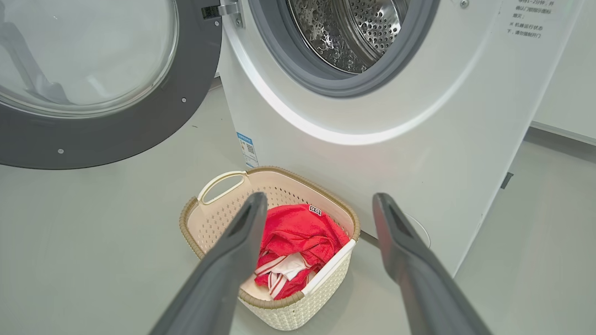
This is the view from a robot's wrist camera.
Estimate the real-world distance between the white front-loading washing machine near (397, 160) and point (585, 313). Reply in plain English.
The distance of the white front-loading washing machine near (397, 160) from point (585, 313) is about 41.0cm.
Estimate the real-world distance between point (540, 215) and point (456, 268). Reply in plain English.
The distance of point (540, 215) from point (456, 268) is about 32.3cm.
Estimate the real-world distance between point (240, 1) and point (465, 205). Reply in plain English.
The distance of point (240, 1) from point (465, 205) is about 47.5cm.
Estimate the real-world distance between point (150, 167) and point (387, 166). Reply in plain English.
The distance of point (150, 167) from point (387, 166) is about 72.4cm.
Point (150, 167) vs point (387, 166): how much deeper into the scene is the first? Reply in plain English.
Point (150, 167) is more remote from the camera than point (387, 166) by 43.0cm.
